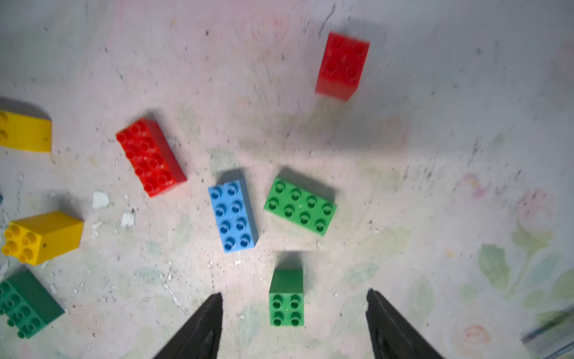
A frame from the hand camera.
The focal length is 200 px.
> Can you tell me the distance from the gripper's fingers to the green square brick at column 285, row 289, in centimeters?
10.3 centimeters.
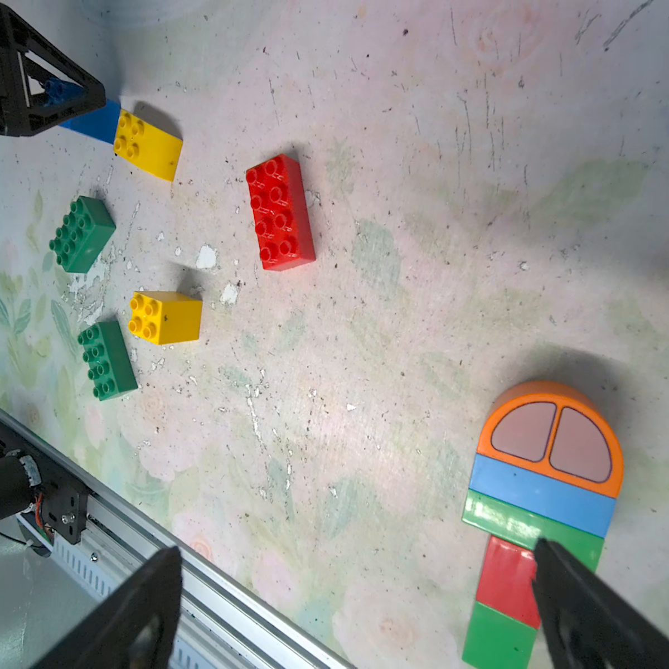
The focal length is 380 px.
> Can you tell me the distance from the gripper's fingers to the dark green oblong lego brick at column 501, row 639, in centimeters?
16.5 centimeters.
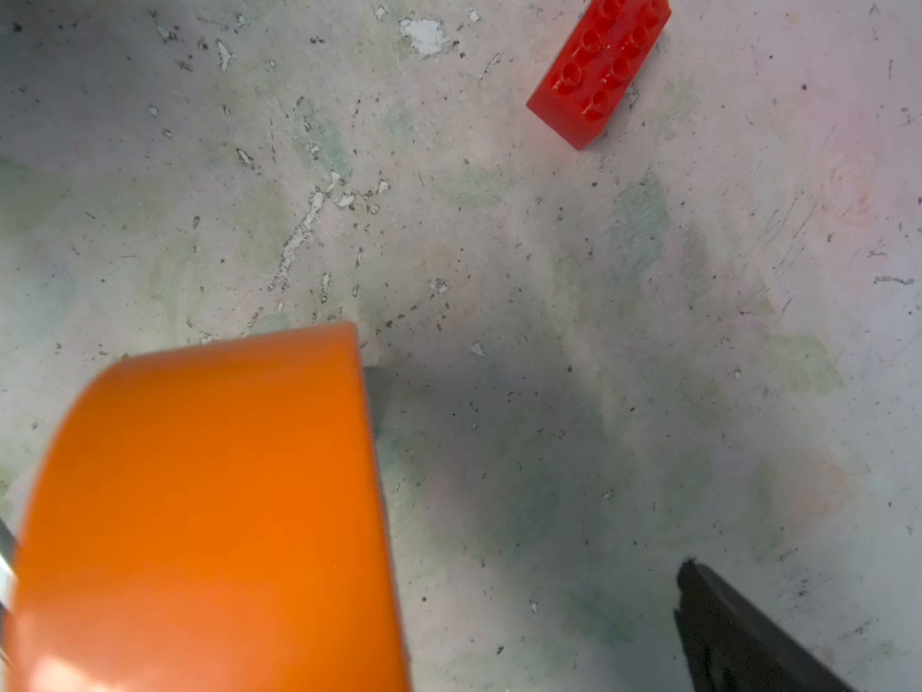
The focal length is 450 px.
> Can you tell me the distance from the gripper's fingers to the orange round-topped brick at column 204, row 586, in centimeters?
5.0 centimeters.
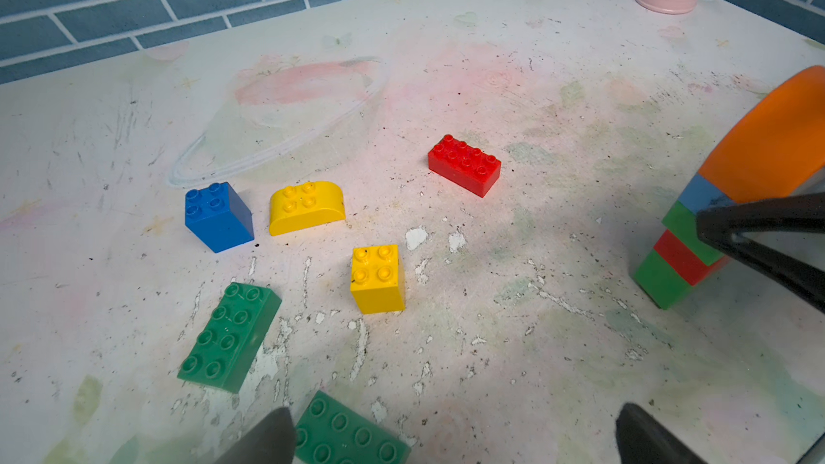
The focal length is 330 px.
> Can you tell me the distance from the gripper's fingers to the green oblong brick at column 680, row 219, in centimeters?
16.7 centimeters.
